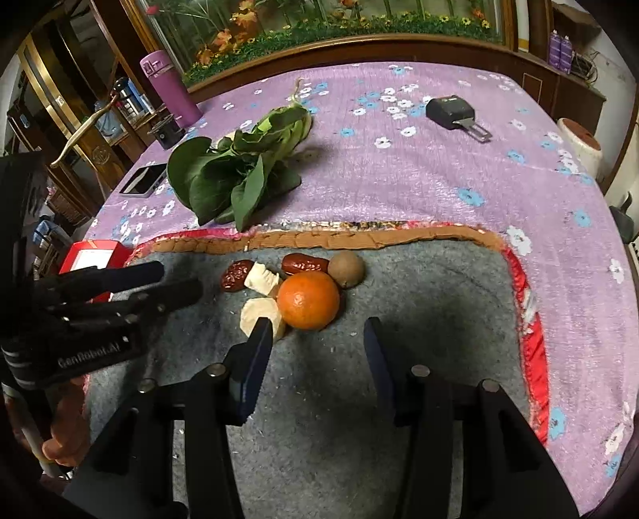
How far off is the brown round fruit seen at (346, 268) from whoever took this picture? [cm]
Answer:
13.8
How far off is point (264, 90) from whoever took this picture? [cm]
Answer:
43.4
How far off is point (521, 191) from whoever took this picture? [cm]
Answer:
15.6
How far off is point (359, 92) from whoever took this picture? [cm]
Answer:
31.0
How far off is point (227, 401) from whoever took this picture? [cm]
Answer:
6.4
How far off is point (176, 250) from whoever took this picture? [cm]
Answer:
20.7
